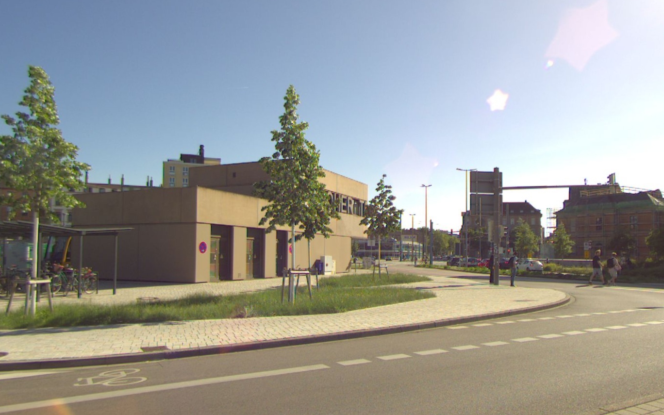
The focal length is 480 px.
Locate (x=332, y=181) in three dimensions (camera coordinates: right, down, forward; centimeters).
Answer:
(9, -189, 3730)

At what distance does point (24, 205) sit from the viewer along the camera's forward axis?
11.1m

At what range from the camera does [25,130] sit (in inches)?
443

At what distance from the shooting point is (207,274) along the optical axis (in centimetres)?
2450

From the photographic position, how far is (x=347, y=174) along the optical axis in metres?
39.8

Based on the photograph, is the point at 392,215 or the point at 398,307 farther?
the point at 392,215

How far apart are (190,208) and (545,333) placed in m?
18.6

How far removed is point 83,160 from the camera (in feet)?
38.9

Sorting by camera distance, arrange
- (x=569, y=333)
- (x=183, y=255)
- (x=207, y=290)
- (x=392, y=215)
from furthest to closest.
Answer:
(x=392, y=215)
(x=183, y=255)
(x=207, y=290)
(x=569, y=333)

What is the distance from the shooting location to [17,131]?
453 inches

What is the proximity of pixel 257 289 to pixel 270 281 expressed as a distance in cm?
443

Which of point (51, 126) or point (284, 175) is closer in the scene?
point (51, 126)

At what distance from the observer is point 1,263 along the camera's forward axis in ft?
63.7

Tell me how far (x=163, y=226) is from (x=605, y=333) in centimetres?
2079

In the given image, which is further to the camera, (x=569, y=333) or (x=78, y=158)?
(x=78, y=158)

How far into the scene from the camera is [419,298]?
14963 millimetres

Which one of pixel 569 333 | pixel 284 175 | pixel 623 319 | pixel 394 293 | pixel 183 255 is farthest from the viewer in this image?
pixel 183 255

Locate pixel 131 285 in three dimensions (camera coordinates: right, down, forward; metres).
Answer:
(-8.61, 3.23, 20.70)

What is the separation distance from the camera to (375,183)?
2663 centimetres

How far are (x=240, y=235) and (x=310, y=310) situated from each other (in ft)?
50.8

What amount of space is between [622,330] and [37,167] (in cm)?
1304

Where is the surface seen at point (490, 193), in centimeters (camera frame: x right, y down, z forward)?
(882, -73, 2632)

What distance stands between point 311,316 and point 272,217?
148 inches
